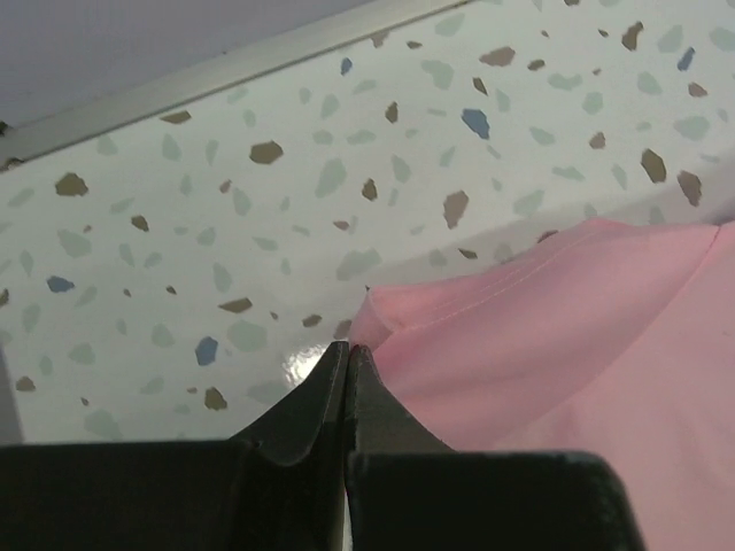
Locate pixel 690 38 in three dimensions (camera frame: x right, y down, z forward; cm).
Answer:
(18.7, -14.3, 26.3)

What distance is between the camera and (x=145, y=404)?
24.1 centimetres

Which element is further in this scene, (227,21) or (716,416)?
(227,21)

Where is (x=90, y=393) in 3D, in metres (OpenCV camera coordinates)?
(-0.156, 0.063, 0.243)

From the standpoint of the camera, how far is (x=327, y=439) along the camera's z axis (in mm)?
76

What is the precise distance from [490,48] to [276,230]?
0.167m

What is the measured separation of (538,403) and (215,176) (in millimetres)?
225

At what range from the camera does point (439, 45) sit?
0.875 feet

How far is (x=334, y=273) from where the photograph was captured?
249mm

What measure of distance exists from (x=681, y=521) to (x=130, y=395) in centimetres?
30.3

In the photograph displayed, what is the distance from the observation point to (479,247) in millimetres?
249

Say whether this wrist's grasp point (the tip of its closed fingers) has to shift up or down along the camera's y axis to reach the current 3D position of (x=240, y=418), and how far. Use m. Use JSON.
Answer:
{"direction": "down", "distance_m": 0.050}

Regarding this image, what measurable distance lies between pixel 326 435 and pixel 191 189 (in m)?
0.220

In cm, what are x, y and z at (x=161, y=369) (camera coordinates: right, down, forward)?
(-11.7, 4.9, 24.4)

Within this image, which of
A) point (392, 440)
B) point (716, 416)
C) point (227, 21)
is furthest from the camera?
point (227, 21)

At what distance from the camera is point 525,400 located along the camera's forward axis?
250 mm

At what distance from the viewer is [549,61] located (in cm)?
26.3

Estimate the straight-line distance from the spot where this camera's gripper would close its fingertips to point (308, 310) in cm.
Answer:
10.2

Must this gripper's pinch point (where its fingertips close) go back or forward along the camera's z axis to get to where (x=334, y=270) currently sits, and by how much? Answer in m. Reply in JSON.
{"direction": "forward", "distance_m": 0.101}

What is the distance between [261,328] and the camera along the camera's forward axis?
24.6cm

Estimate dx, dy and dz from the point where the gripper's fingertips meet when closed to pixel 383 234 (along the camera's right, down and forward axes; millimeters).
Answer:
(13, -49, 103)

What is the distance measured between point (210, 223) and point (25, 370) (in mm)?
130

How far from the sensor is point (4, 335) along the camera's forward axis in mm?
249

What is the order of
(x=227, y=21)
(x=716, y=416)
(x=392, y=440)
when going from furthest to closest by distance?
1. (x=227, y=21)
2. (x=716, y=416)
3. (x=392, y=440)

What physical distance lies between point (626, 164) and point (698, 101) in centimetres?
5.9

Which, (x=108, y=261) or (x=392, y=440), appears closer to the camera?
(x=392, y=440)
